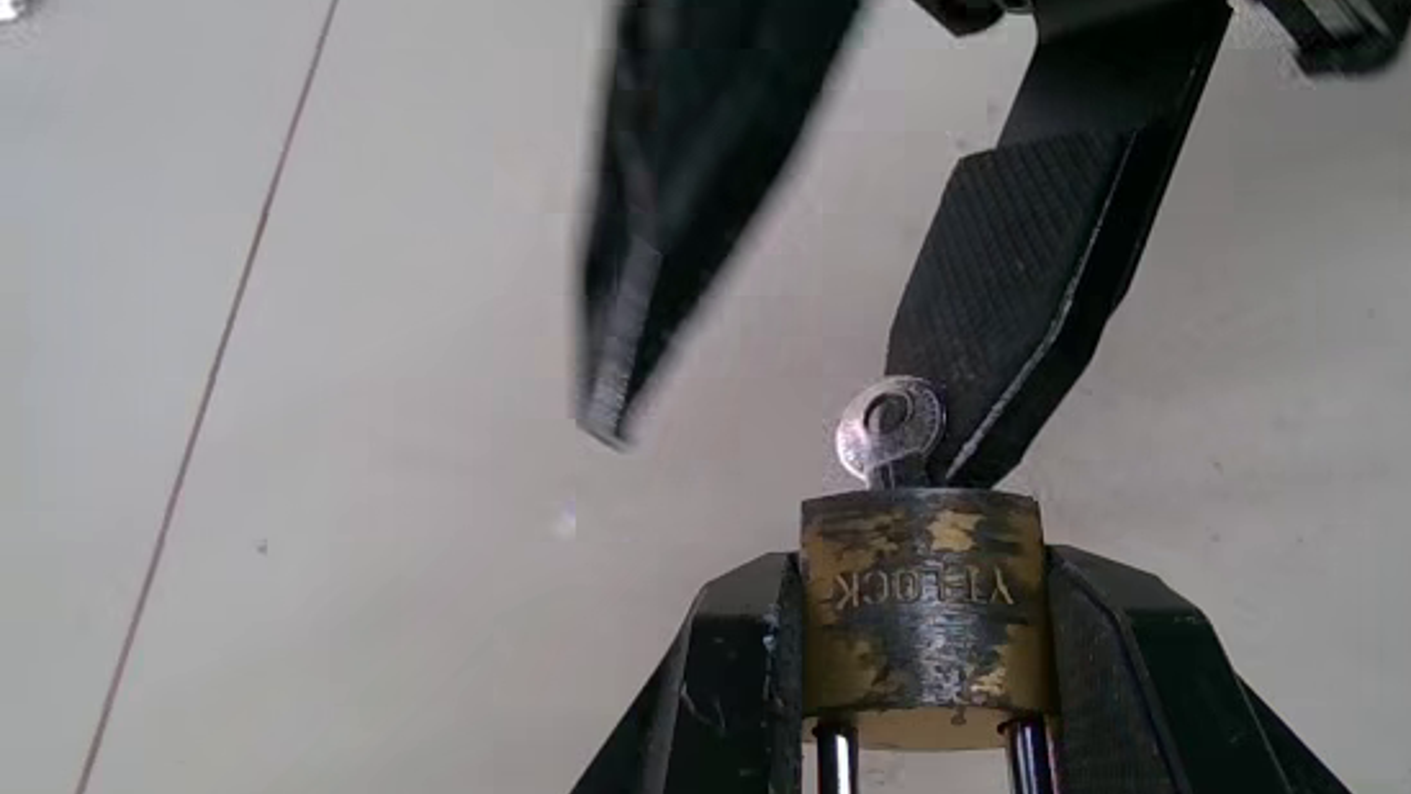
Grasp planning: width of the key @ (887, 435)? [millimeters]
13 mm
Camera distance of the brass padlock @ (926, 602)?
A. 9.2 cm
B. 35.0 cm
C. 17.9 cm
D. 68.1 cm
A
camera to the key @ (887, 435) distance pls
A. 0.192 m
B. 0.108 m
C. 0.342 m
B
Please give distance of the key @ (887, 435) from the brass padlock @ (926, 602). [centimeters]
2.3 cm
